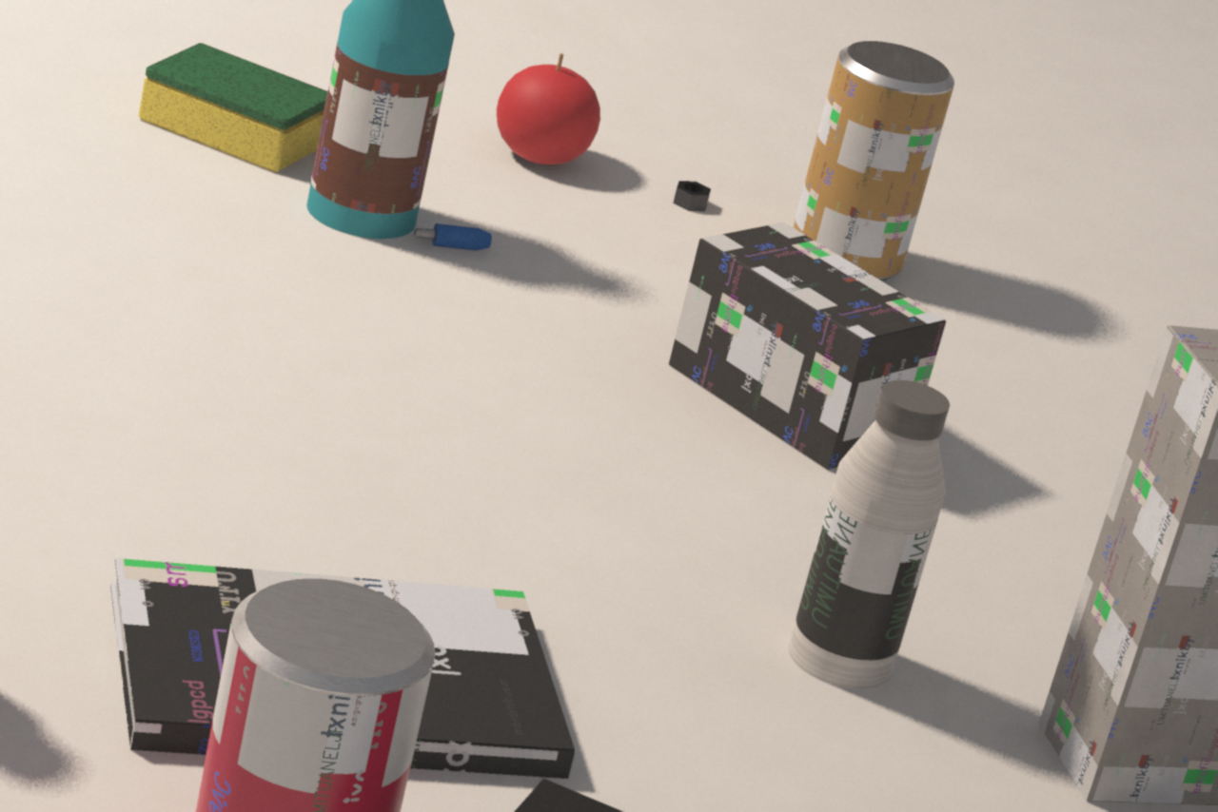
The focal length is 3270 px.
**what depth is the bottle at 874,542 at**
1.40 metres

**In this image, is the plug at 456,237 over 4.3 metres away from the camera?**
no

**Between the plug at 456,237 and the nut at 692,196, how far is it?**
0.18 metres

**Please tell me the depth of the can at 874,154 as seen from the camera.**
1.79 metres

